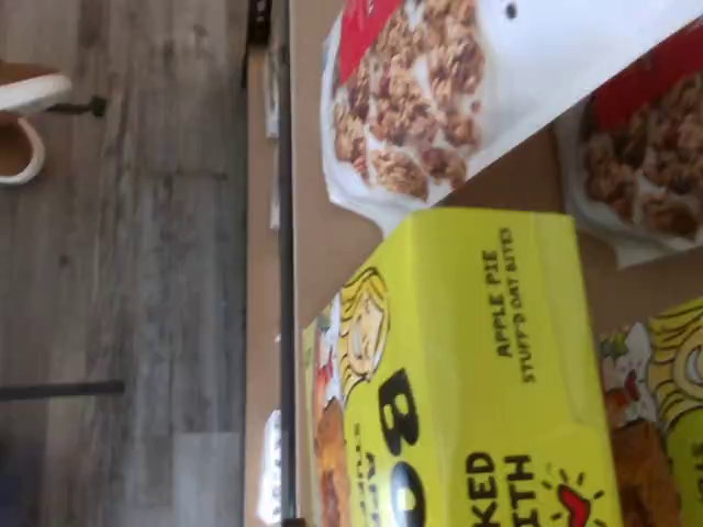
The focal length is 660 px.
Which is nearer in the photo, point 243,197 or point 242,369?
point 242,369

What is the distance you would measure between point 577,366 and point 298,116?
0.23m

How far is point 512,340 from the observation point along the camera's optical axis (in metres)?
0.17

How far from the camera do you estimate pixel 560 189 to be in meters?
0.37

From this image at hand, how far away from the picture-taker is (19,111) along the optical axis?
2.943 feet

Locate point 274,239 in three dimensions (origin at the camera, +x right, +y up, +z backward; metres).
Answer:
(-0.133, 0.055, -1.012)

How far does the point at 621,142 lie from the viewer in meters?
0.32

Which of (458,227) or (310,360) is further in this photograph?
(310,360)

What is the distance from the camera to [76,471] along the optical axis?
3.039 ft

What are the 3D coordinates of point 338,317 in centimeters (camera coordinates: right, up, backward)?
(-0.8, -1.5, -24.1)

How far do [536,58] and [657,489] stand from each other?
0.541 ft

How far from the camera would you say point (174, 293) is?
1.03 metres

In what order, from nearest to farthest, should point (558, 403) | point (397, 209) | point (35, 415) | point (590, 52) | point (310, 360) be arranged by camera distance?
point (558, 403) < point (590, 52) < point (310, 360) < point (397, 209) < point (35, 415)

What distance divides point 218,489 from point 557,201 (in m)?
0.75

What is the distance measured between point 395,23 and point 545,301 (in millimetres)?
139

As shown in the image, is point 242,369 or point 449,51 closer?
point 449,51

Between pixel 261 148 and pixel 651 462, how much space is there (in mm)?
890

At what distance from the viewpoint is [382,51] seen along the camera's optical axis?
0.27 metres

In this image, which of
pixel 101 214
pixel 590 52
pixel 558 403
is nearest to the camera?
pixel 558 403

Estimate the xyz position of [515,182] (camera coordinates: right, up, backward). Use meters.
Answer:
(0.085, 0.051, -0.364)

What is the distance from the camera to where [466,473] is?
0.506 ft

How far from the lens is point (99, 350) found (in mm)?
981

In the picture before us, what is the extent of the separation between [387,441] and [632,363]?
0.451 feet
